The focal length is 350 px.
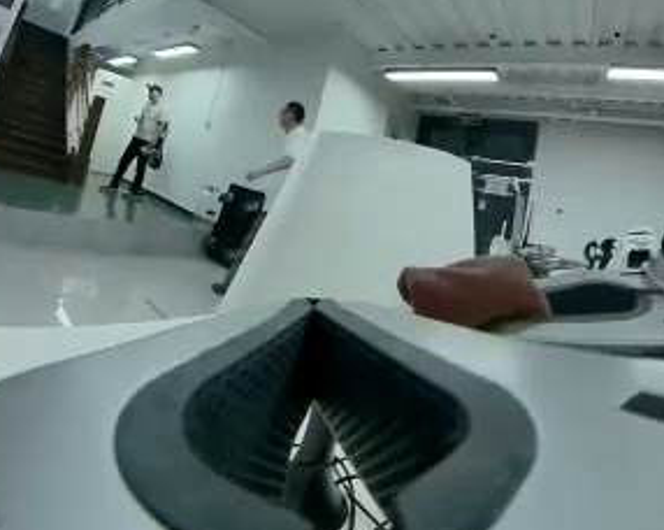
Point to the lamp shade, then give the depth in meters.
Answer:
[351,219], 0.228 meters

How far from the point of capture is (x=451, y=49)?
302.7 centimetres

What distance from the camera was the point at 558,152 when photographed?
377.0 centimetres

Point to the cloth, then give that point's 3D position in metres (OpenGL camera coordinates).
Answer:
[479,289], at (0.070, -0.014, -0.170)

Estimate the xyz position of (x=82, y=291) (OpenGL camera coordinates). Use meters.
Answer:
(-1.643, -0.284, -2.131)

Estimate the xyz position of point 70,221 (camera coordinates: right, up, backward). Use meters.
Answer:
(-2.266, 0.223, -2.649)

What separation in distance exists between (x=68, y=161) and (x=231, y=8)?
9.819 feet

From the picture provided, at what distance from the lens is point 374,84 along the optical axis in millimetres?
3754

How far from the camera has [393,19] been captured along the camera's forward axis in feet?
8.972

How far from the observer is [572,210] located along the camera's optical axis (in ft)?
12.479

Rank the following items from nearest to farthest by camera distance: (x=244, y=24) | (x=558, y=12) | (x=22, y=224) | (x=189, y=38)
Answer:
(x=558, y=12) < (x=22, y=224) < (x=244, y=24) < (x=189, y=38)

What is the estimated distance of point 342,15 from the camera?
2.776 m

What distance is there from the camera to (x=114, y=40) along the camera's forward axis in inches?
146.15

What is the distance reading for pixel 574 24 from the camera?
7.004ft

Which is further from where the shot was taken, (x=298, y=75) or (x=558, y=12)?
(x=298, y=75)

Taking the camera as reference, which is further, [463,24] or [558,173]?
[558,173]

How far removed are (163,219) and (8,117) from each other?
8.418 ft

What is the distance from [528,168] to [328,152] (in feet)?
15.114

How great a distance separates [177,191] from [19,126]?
90.17 inches
